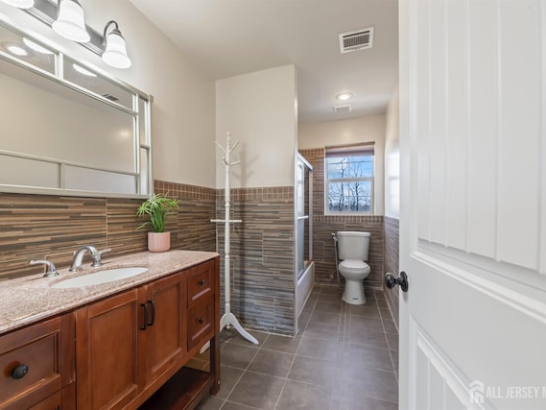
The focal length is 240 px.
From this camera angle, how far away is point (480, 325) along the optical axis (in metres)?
0.48

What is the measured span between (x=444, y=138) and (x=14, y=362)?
4.09 ft

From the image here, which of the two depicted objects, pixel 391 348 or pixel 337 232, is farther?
pixel 337 232

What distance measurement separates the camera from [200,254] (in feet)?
4.93

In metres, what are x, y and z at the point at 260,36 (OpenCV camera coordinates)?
(-0.10, -1.32, 1.89)

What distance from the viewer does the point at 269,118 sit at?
2338 millimetres

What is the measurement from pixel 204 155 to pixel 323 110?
1.81 metres

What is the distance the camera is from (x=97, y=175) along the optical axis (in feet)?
4.32

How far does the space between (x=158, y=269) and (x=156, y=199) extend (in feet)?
2.09

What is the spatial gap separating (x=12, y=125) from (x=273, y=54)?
73.1 inches

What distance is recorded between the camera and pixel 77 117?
1.24m

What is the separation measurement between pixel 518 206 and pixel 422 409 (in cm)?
67

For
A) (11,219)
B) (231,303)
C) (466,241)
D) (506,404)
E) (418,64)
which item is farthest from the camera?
(231,303)

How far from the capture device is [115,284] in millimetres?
902

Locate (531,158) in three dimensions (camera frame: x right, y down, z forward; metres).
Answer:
(0.39, -0.07, 0.38)

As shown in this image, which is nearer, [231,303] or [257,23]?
[257,23]

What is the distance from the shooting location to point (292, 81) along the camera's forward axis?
227 cm

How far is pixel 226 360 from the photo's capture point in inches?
73.0

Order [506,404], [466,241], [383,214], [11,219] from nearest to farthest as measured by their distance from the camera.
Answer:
[506,404] → [466,241] → [11,219] → [383,214]

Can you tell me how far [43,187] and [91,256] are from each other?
1.39ft

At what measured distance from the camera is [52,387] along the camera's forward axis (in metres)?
0.67

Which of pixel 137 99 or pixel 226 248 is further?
pixel 226 248

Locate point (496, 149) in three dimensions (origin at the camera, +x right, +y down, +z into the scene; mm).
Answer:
(396, -99, 443)
